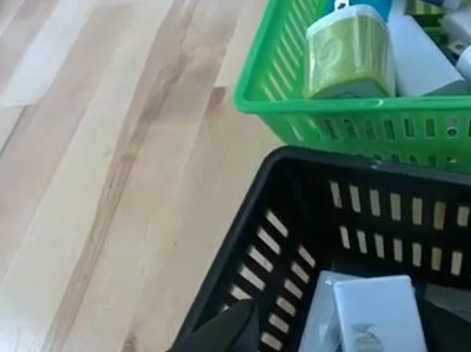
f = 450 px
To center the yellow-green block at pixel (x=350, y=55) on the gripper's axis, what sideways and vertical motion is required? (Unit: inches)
Right 0.4 inches and up 2.4 inches

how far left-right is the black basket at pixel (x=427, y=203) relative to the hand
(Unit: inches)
Right 1.2 inches

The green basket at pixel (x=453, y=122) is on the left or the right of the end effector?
Right

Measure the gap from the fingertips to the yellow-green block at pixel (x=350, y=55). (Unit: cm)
~9.0 centimetres

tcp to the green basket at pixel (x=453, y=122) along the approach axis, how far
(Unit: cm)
~5.0 centimetres

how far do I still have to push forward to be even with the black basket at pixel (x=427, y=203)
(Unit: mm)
~33 millimetres

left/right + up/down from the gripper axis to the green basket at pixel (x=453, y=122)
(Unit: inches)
Right 1.6 inches and up 1.6 inches

